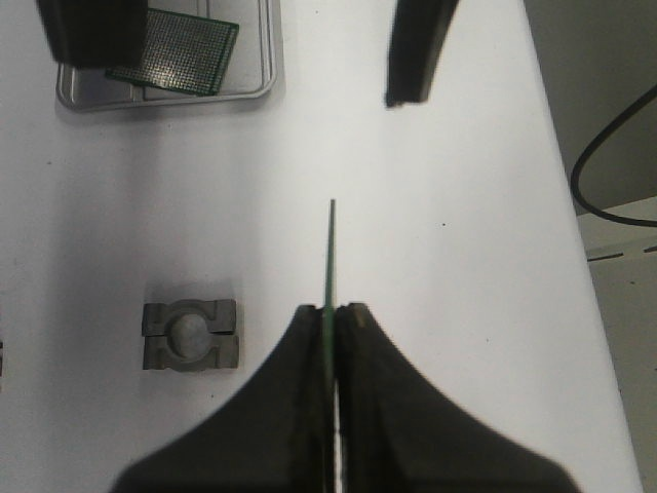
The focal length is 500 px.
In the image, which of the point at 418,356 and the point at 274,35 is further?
the point at 274,35

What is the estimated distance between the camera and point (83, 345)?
0.979ft

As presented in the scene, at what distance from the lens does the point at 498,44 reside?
34.8 centimetres

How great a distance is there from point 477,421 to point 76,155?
0.328 meters

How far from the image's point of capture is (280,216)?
1.044ft

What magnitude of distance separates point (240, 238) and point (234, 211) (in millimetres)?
19

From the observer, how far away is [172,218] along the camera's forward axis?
1.047 ft

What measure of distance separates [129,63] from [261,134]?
0.731 feet

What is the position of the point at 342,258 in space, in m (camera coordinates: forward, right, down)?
(0.310, 0.008, 0.021)

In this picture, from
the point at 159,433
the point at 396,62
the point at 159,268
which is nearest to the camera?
the point at 396,62

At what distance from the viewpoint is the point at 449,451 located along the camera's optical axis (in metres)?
0.062

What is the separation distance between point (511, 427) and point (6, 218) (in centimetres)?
32.9

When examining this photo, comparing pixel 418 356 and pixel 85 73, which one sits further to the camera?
pixel 85 73

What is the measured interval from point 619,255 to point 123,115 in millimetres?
640

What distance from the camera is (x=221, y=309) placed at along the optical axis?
0.953 ft

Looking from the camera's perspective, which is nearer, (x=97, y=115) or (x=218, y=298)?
(x=218, y=298)

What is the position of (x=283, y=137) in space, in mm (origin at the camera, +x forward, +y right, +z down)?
(333, -30, -57)

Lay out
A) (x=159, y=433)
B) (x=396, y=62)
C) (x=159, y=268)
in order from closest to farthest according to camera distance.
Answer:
(x=396, y=62), (x=159, y=433), (x=159, y=268)

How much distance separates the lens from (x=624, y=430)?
0.281 m

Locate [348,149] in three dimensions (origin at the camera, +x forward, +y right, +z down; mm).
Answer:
(330, 13, -49)

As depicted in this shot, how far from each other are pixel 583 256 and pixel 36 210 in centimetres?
34.2

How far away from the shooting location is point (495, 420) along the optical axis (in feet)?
0.928

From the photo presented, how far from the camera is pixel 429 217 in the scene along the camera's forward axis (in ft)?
1.035
